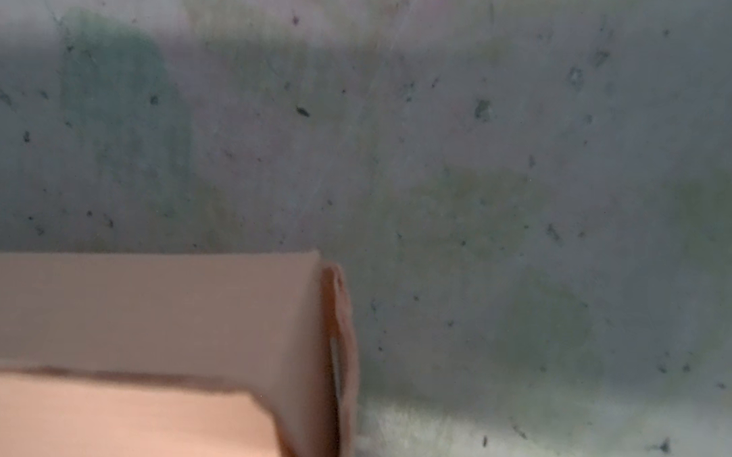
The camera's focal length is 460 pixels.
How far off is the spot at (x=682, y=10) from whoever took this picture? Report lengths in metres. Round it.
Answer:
0.10 metres.
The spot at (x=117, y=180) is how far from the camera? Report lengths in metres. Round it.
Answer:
0.12 metres.
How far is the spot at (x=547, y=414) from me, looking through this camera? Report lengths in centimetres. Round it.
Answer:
12 centimetres.
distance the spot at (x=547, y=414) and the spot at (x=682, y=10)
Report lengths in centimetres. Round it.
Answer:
9 centimetres.
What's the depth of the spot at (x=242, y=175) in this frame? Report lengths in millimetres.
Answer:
114 millimetres.
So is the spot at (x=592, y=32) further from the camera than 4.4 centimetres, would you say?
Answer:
Yep.
